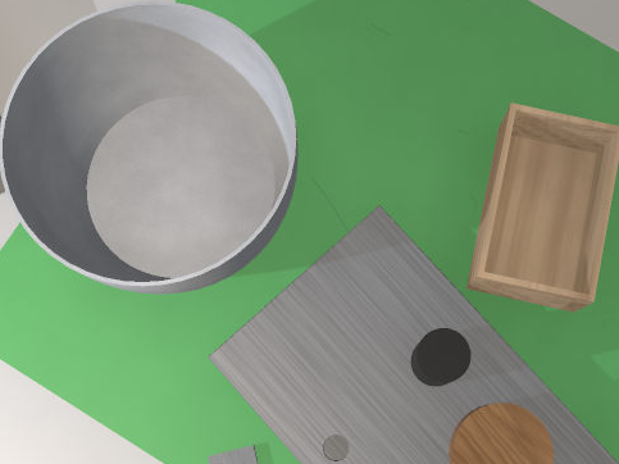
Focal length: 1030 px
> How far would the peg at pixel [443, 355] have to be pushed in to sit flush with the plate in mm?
52
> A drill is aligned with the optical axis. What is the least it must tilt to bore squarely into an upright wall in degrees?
79
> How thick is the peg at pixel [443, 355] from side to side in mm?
26
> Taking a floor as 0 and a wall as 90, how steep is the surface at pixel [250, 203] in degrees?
0
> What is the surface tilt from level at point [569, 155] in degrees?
1
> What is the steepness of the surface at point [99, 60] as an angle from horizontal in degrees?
83
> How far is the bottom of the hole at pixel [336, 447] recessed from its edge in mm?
12
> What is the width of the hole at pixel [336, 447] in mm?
14
